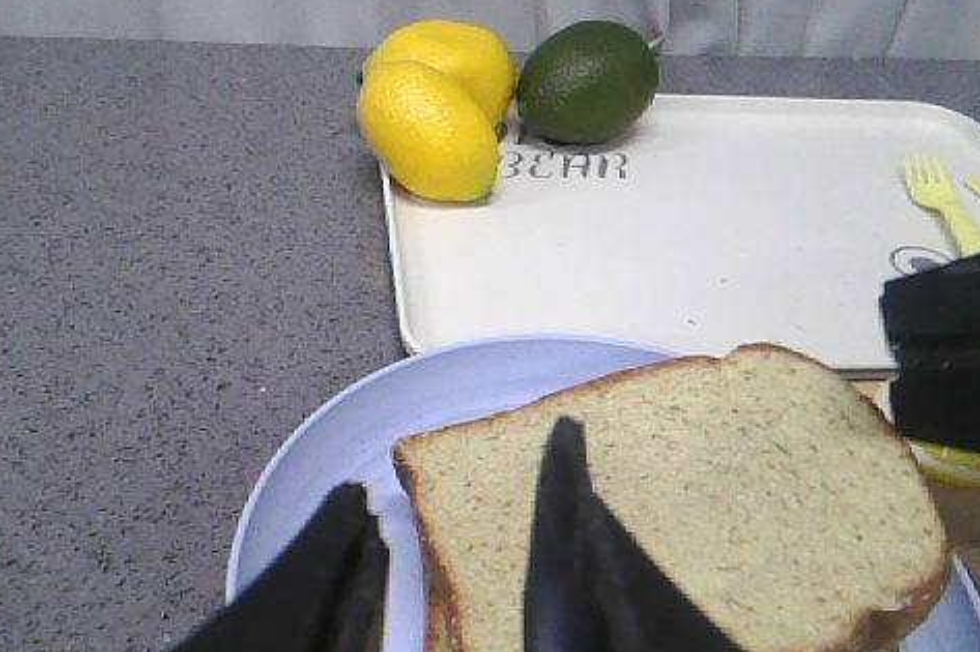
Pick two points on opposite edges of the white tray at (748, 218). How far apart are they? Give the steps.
True span: about 29.3 cm
Edges: (388, 221), (950, 240)
Span in pixels = sqrt((950 - 388)^2 + (240 - 221)^2) = 562 px
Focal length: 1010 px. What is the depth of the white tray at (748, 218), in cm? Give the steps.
Distance = focal length * true span / span in pixels = 1010 * 29.3 / 562 = 52.7 cm
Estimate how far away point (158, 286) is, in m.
0.447
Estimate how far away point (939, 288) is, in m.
0.274
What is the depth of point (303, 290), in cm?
45.4
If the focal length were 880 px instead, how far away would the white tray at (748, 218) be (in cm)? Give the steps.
Distance = focal length * true span / span in pixels = 880 * 29.3 / 562 = 45.9 cm
